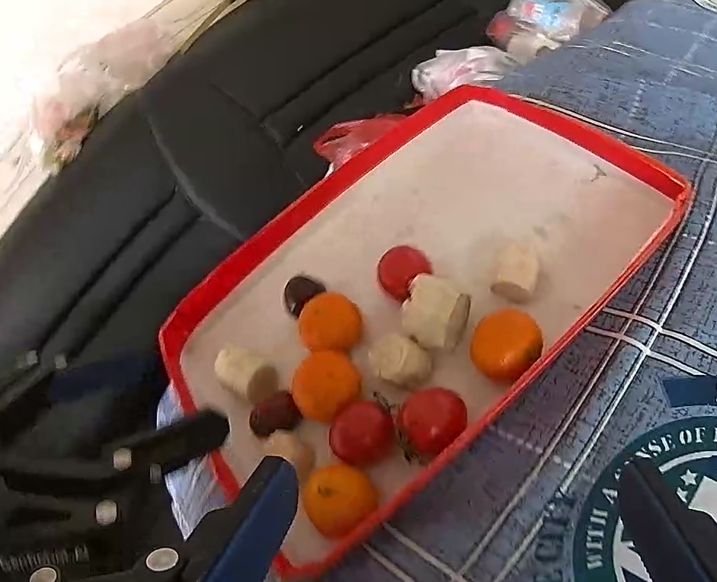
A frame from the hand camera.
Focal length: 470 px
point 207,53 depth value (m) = 0.85
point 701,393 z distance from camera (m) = 0.17
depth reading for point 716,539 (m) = 0.06
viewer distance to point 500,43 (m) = 0.92
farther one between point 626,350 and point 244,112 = point 244,112
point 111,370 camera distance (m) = 0.22
